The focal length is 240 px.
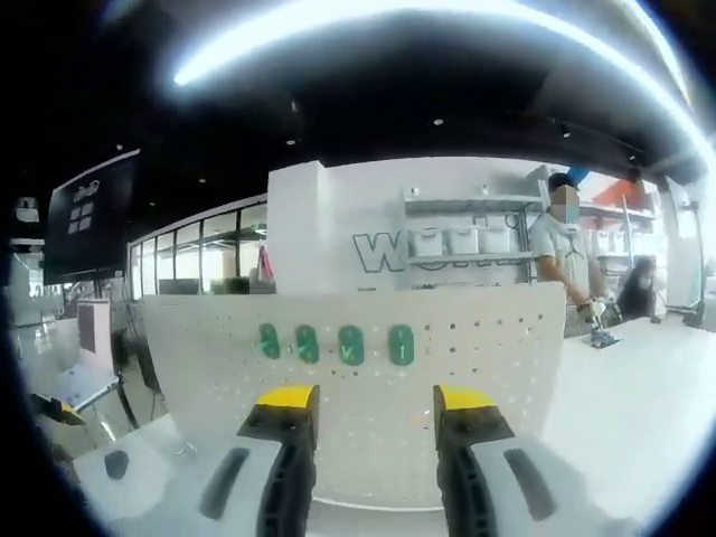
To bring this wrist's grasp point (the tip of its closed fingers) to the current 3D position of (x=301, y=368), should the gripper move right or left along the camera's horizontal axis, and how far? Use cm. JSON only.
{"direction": "left", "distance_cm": 9.4}

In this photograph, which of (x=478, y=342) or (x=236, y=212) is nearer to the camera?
(x=478, y=342)

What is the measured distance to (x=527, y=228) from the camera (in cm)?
239.1

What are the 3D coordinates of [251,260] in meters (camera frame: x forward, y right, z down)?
(3.588, -2.048, -0.246)

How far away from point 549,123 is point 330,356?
9.981 ft

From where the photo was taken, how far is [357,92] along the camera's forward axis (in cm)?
167.8

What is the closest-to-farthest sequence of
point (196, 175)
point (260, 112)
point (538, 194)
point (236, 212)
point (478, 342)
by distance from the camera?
point (478, 342) < point (260, 112) < point (538, 194) < point (196, 175) < point (236, 212)

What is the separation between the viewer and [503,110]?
170.8 centimetres

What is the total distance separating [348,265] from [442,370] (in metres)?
2.61

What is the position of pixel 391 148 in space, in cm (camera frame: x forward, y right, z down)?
(255.7, 20.8, -152.2)

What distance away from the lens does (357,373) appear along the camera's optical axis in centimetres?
24.0

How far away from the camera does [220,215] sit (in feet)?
12.21

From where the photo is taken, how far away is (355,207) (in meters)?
2.80

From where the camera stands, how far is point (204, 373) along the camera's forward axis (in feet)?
0.92

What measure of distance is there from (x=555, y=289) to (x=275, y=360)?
1.099 ft

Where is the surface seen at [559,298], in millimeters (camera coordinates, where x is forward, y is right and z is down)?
(206, 210, 26)

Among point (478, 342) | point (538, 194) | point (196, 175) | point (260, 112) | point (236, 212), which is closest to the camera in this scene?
point (478, 342)

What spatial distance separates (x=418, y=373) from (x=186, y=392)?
0.41 m

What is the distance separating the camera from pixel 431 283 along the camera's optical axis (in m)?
2.58

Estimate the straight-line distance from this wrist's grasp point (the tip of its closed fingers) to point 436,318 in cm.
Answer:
11.2

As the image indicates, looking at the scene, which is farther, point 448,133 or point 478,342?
point 448,133

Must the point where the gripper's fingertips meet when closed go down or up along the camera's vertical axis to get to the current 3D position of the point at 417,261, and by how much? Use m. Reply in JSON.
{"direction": "up", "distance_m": 0.175}

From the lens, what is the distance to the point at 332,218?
2.84m

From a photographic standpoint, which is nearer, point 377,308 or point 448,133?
point 377,308

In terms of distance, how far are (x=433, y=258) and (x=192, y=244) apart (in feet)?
15.33

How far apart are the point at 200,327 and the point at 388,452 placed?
1.026 ft

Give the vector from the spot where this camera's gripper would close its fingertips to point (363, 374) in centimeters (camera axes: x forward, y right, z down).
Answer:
(11.1, -2.3, 5.1)
